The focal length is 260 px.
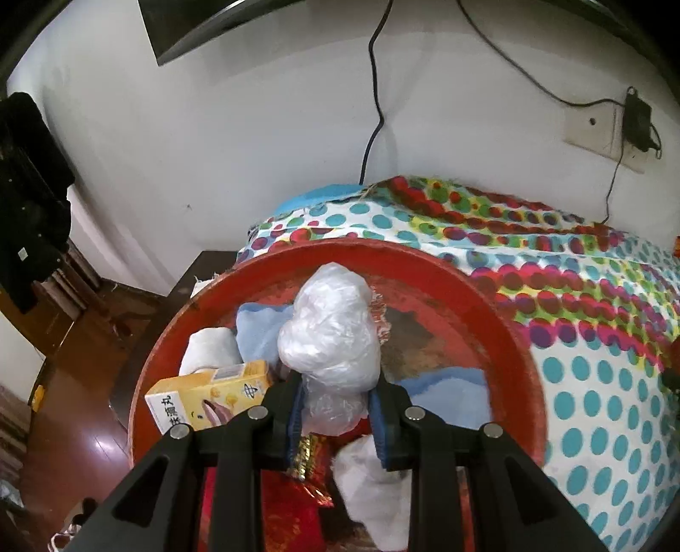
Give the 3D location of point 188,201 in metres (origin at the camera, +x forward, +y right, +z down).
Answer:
(0.532, -0.358, -0.222)

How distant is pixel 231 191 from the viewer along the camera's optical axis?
467 mm

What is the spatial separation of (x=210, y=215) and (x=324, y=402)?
0.579 meters

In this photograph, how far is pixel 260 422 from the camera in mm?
71

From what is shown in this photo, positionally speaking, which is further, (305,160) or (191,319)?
(305,160)

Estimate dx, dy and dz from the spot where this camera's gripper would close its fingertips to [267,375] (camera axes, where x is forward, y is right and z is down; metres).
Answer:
(0.010, -0.038, 0.012)

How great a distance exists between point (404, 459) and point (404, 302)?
179 mm

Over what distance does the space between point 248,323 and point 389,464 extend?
0.538ft

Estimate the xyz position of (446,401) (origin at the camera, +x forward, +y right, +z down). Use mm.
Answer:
(130, 64, 62)

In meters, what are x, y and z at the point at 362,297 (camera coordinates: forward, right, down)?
(0.113, 0.012, 0.002)

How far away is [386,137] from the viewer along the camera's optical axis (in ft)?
0.995

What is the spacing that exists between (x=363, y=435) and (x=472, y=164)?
0.342 m

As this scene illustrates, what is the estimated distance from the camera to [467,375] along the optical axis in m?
0.150

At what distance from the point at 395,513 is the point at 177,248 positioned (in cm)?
87.0

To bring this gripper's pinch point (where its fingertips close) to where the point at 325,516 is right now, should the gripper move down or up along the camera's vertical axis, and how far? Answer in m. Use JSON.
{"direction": "down", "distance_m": 0.114}

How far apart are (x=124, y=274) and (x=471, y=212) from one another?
171.9 cm

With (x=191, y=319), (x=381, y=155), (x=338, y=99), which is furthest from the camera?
(x=381, y=155)

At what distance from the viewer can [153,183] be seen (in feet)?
1.687

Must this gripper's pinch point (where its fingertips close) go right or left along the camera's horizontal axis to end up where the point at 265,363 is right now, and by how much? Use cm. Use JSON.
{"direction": "left", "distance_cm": 4.3}

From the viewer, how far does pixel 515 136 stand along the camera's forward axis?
22.7 cm

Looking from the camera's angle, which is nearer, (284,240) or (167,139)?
(284,240)

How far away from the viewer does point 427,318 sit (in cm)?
21.7

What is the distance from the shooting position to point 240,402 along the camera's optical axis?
133 mm

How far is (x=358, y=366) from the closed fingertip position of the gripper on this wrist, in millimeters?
36

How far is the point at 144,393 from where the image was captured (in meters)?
0.181

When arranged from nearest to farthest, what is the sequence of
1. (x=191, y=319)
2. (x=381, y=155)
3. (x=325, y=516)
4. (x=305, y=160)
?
(x=325, y=516) → (x=191, y=319) → (x=381, y=155) → (x=305, y=160)
